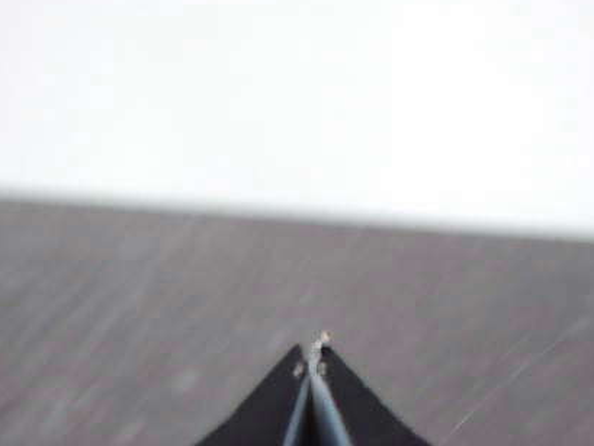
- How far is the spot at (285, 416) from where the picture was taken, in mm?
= 96
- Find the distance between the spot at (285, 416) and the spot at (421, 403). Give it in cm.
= 43.0
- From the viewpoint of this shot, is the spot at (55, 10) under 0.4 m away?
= No.
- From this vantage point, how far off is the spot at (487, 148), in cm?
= 76.8
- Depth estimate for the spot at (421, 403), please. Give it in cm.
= 50.0
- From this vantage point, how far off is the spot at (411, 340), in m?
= 0.577
